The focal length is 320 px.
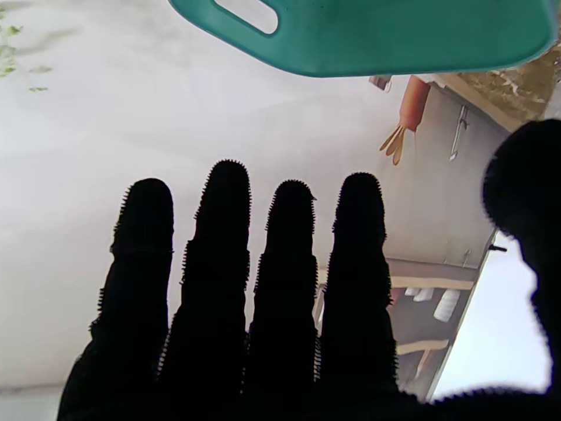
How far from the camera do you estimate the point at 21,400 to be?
1.402 feet

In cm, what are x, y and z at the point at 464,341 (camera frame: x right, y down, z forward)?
(65.9, 46.9, 115.6)

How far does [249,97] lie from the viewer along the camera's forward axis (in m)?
0.490

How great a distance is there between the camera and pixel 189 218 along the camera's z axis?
0.489 m

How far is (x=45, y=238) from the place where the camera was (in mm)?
398

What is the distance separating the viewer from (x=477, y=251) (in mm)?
944

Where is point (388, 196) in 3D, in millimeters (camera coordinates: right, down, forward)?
(230, -31, 690)

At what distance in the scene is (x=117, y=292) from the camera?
8.9cm

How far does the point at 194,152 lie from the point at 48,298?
10.95 inches

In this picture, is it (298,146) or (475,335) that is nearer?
(298,146)

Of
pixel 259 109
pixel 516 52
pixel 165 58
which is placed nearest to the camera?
pixel 516 52

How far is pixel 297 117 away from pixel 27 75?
0.368 m

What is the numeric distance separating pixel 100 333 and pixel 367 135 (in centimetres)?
61.0

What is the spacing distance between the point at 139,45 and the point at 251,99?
0.168 meters

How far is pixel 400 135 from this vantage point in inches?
26.28

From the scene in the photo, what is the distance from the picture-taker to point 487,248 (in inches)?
38.31

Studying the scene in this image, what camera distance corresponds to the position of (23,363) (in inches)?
16.56

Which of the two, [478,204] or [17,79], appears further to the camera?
[478,204]

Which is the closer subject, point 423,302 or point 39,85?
point 39,85

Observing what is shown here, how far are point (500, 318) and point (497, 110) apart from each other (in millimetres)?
764

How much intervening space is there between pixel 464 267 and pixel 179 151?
866mm

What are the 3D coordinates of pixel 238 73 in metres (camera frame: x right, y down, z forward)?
(-0.063, -0.204, 0.471)

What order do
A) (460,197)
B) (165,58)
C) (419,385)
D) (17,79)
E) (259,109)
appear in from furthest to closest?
(419,385) → (460,197) → (259,109) → (165,58) → (17,79)
